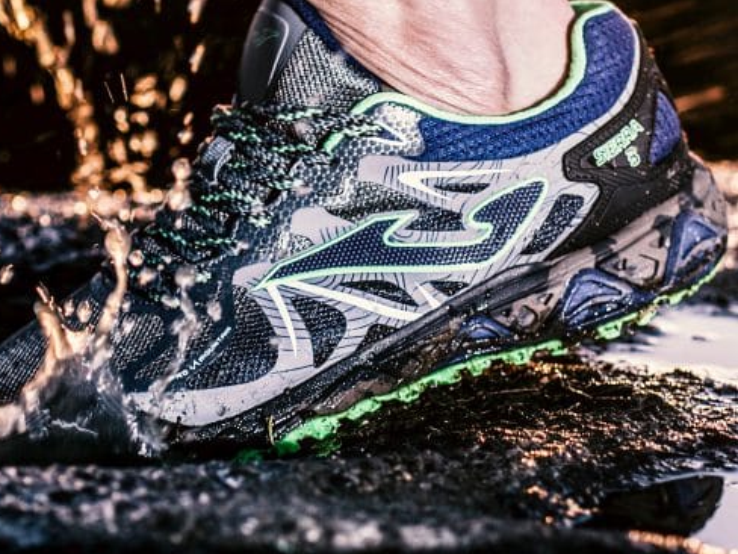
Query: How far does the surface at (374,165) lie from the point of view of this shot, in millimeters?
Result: 446
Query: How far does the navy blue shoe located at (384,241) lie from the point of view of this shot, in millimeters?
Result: 449
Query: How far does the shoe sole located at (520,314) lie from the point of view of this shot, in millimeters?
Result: 464
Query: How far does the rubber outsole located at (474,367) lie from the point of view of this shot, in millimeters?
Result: 462
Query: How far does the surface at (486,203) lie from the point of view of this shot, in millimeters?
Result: 455
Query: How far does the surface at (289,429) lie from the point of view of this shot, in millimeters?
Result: 429
